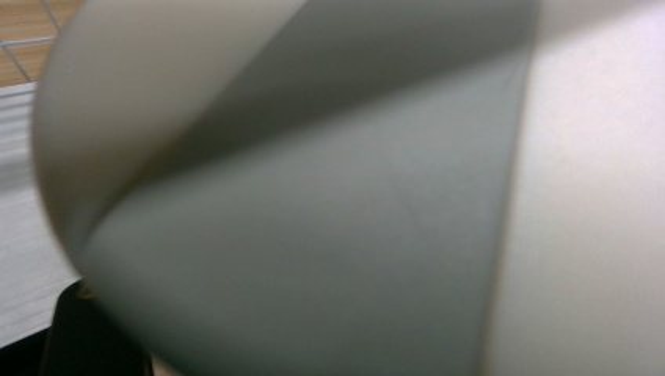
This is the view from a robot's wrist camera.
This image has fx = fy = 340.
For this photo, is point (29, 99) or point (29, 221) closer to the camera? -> point (29, 221)
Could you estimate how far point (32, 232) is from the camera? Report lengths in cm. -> 13.2
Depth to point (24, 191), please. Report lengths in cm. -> 13.9
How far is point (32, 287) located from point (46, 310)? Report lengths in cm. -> 1.2
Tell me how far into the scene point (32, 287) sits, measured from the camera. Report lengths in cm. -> 12.7
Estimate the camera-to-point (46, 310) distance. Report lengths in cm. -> 12.3
